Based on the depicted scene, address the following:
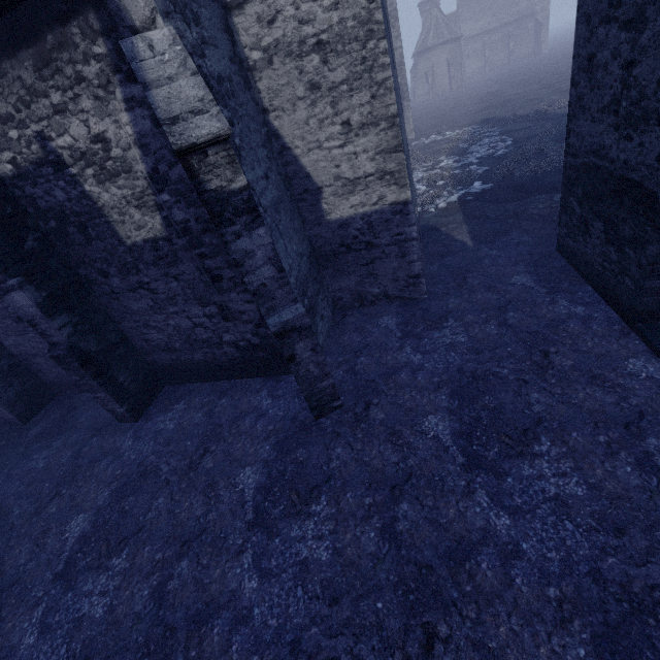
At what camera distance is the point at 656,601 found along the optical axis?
318 centimetres

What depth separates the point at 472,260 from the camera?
9352 mm

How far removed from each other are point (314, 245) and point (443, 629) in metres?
7.26

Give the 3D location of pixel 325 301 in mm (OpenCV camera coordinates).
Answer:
(-120, -734, 8547)

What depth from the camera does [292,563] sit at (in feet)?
14.5

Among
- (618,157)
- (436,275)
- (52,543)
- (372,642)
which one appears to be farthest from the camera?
(436,275)

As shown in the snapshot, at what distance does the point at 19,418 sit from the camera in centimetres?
927

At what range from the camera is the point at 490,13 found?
63031mm

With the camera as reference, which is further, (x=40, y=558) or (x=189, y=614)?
(x=40, y=558)

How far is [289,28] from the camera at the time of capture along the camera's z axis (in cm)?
578

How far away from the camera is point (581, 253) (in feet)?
23.6

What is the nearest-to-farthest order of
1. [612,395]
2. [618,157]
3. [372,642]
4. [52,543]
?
1. [372,642]
2. [612,395]
3. [618,157]
4. [52,543]

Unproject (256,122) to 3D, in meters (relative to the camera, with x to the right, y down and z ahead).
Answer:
(-1.39, -3.91, 6.21)

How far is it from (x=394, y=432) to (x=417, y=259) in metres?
4.30

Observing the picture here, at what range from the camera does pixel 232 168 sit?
4062 millimetres

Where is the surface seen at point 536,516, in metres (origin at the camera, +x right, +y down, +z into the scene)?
(2.52, 2.27, 4.02)

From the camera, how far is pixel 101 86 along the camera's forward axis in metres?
4.71

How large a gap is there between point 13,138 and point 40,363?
6392mm

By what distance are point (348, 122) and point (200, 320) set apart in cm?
504

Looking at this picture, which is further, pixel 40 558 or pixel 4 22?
pixel 40 558

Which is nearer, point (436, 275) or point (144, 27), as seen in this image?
point (144, 27)

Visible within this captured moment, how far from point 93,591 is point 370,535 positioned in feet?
14.0

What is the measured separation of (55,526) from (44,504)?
2.77 ft
